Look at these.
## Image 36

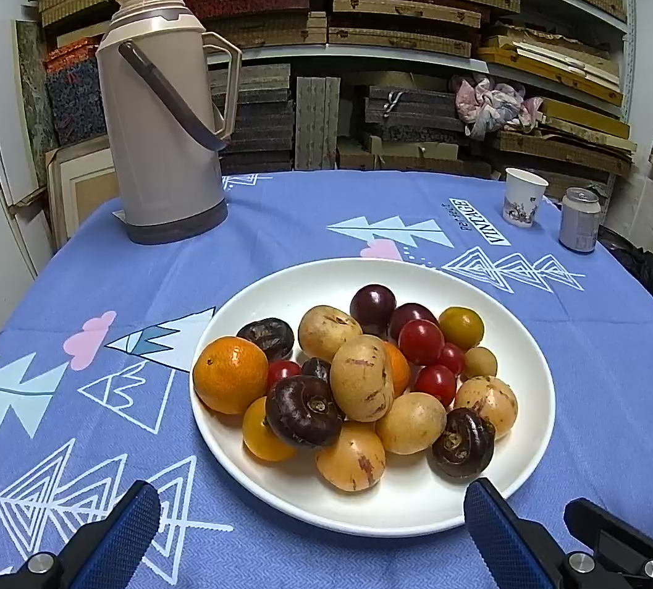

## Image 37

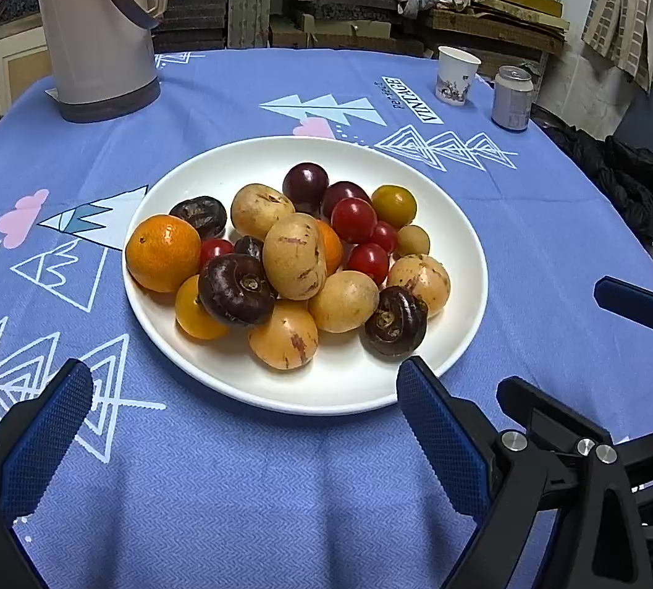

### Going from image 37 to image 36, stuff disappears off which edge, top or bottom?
bottom

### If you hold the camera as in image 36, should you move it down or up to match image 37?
down

